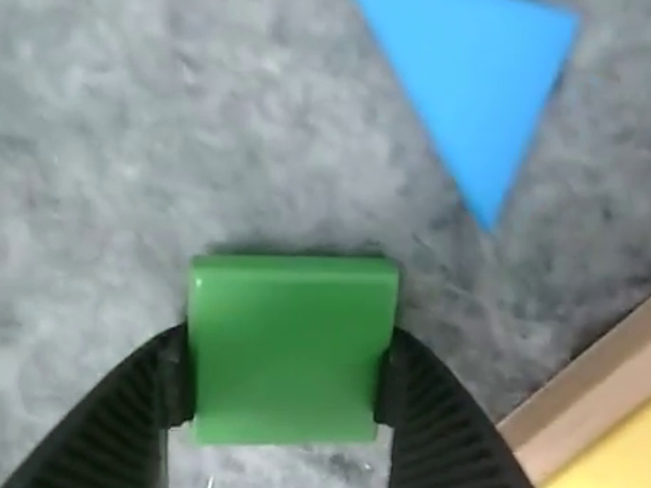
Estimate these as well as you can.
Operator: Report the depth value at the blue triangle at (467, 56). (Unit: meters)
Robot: Roughly 0.094 meters.
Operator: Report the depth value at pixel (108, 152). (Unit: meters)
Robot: Roughly 0.107 meters.
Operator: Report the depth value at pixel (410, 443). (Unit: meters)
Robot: Roughly 0.096 meters.
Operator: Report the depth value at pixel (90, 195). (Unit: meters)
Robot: Roughly 0.110 meters.
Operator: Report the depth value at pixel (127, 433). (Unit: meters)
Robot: Roughly 0.094 meters.
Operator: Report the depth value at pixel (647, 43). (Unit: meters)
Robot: Roughly 0.101 meters.
